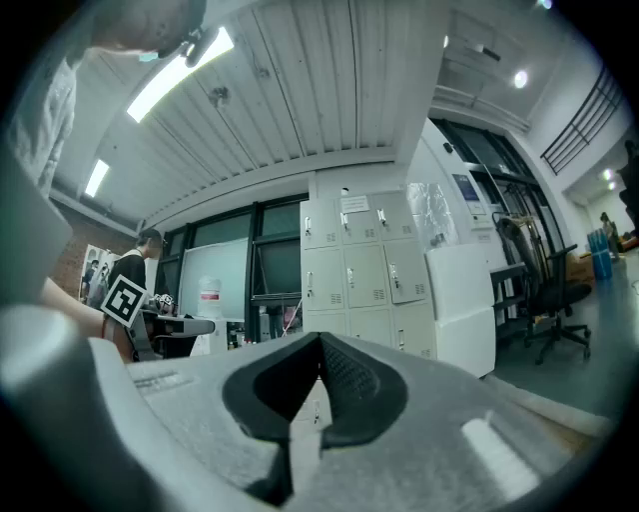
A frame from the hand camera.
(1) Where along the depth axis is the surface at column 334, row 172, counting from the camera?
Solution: 191.8 cm
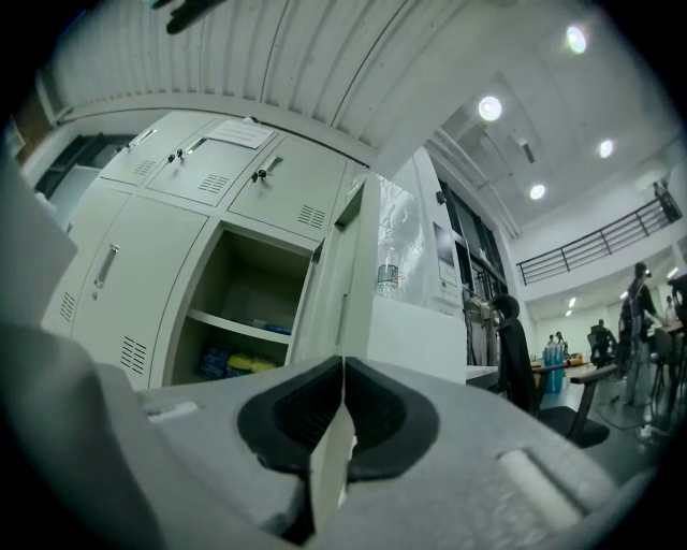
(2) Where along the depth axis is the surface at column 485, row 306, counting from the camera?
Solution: 145.2 cm
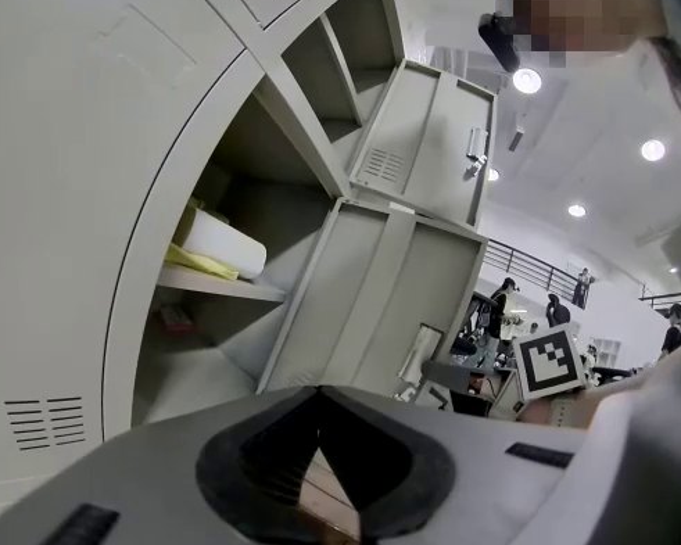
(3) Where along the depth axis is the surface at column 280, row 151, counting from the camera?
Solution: 29.0 cm
